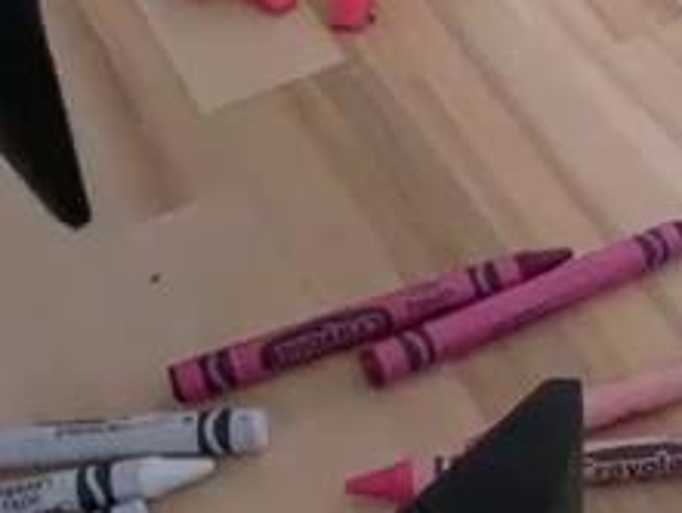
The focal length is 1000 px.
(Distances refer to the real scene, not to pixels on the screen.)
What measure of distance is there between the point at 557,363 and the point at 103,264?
106 mm

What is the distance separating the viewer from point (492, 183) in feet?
0.818

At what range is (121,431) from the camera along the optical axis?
21.7 centimetres

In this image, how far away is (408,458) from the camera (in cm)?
20.8

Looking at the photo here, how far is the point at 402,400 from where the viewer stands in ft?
0.710

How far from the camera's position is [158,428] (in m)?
0.217

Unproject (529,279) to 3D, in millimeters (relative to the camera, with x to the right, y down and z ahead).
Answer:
(43, 5, 226)

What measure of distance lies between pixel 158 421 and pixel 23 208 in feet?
0.238

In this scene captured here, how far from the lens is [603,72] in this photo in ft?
0.881

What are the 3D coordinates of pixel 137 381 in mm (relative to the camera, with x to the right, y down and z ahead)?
(-41, 26, 228)

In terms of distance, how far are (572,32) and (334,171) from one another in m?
0.082

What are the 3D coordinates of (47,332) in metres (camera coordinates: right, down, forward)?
(-0.061, 0.016, 0.239)

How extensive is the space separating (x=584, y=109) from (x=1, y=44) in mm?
140

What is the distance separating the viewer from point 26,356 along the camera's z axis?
0.236 m

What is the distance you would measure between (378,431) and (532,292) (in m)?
0.045

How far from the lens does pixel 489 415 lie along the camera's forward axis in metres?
0.212

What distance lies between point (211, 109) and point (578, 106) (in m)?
0.096

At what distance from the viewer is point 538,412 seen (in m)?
0.093
